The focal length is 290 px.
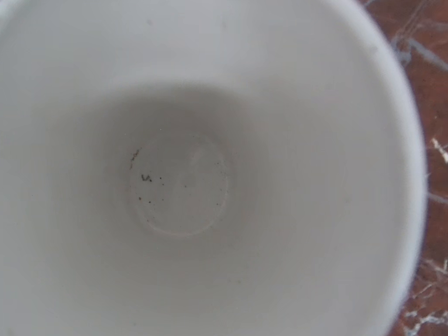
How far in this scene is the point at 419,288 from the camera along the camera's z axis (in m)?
0.154

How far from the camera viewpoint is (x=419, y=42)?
0.550 feet

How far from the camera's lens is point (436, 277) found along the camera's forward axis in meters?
0.155

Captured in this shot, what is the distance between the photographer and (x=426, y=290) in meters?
0.154

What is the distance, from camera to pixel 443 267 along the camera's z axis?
0.511 feet

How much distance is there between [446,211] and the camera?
15.9 cm

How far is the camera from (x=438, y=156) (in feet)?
0.530

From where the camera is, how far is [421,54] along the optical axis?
167 millimetres

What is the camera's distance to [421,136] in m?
0.162

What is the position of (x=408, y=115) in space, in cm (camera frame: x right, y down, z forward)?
(2.7, -0.7, 5.1)
